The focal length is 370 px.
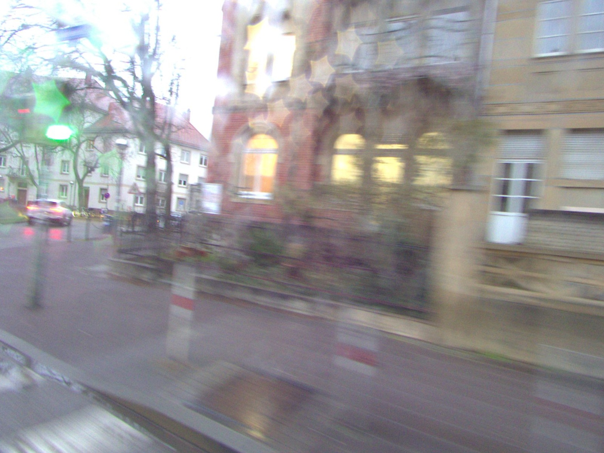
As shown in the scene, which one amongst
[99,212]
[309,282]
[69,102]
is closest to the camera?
[69,102]

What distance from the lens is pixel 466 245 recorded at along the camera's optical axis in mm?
4900

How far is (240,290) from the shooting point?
6.30m

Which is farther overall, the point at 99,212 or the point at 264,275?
the point at 99,212

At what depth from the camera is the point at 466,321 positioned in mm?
4839

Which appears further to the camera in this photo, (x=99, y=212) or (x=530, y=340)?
(x=99, y=212)

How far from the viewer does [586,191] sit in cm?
945

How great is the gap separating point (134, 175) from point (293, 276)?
42.1 m

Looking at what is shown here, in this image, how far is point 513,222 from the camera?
10.2 metres

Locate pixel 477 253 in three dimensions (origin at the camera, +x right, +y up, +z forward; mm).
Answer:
(2260, -333, 4903)

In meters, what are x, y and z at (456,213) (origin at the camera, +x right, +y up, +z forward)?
(2.02, 0.16, 4.97)

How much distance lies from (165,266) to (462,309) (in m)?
5.25

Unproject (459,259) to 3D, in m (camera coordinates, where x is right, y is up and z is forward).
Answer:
(2.03, -0.42, 4.91)

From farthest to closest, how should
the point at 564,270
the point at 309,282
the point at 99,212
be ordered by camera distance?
1. the point at 99,212
2. the point at 309,282
3. the point at 564,270

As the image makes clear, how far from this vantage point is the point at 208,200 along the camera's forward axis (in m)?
11.6

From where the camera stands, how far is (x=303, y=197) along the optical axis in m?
10.2

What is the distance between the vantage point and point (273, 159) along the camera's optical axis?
44.1ft

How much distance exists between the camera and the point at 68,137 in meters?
5.11

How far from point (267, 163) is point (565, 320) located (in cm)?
1054

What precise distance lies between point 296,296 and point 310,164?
279 inches

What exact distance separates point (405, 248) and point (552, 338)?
79.3 inches

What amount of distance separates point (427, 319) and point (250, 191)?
936 centimetres

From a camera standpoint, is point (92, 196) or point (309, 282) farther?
point (92, 196)
